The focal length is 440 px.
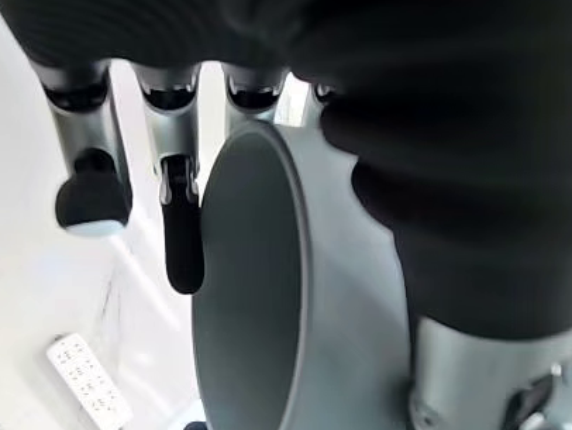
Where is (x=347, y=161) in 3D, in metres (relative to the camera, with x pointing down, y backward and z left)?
(-0.011, -0.098, -0.013)

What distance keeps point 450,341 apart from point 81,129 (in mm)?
100

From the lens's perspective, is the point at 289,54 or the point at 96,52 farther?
the point at 96,52

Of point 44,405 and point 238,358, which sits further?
point 44,405

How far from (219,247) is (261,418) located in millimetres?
57

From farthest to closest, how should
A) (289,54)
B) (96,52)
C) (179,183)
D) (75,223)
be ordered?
(179,183) → (75,223) → (96,52) → (289,54)

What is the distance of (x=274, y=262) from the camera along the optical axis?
5.62 inches

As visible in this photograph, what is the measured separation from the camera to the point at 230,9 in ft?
0.225

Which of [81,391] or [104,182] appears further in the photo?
[81,391]

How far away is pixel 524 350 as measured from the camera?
0.072 m

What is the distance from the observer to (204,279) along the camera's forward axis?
15.0 cm

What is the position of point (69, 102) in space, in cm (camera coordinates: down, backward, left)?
(-2.7, -10.8, 5.3)

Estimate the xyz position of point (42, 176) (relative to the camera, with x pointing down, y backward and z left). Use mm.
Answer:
(-69, -771, 438)

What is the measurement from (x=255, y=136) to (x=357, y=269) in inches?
1.83

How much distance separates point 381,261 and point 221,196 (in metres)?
0.065

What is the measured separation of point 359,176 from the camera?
71 millimetres

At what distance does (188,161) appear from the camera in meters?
0.144

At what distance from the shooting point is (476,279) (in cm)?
6.7

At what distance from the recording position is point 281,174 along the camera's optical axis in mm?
127

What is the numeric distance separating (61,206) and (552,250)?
0.108 meters

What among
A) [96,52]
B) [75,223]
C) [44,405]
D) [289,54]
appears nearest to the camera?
[289,54]

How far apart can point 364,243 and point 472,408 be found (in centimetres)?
3.8

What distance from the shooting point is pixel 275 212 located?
0.448 feet
